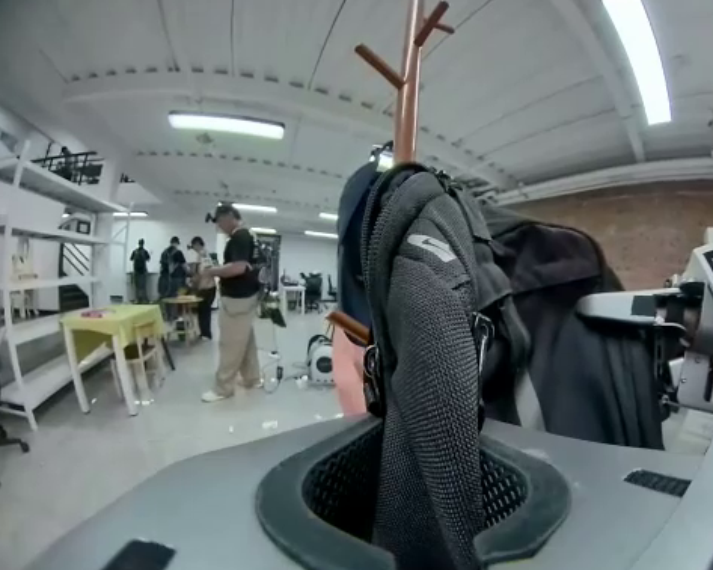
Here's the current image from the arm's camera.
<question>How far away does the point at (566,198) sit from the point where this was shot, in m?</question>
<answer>about 2.345m</answer>
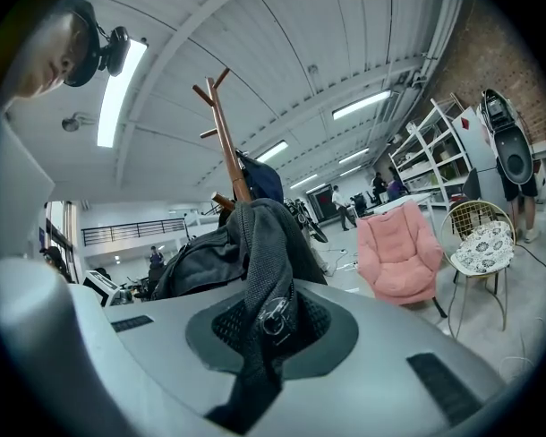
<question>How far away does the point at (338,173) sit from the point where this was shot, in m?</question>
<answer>about 4.885m</answer>
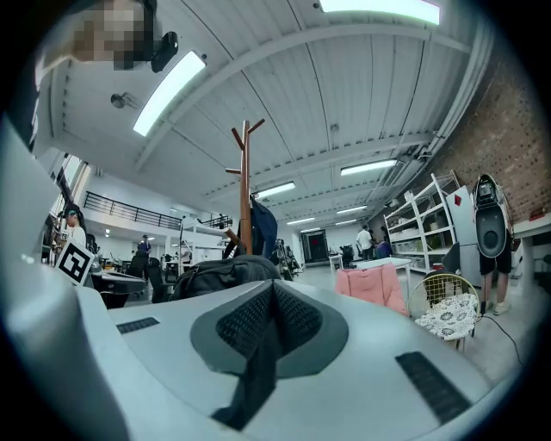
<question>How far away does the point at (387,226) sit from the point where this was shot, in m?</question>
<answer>about 3.968m</answer>
